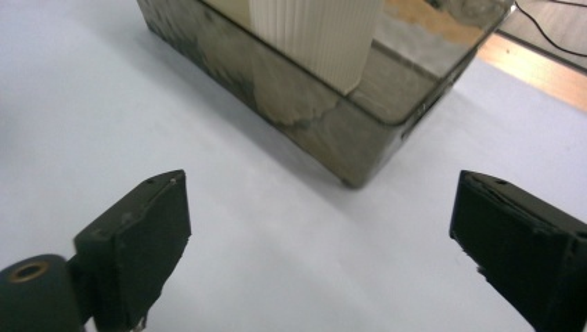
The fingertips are 9.2 centimetres off the tabletop.
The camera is 19.3 centimetres above the tabletop.
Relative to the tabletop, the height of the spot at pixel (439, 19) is 4.7 centimetres.
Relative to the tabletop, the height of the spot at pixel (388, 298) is 0.0 centimetres.
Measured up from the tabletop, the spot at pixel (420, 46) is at 1.8 centimetres.
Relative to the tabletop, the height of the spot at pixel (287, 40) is 7.4 centimetres.
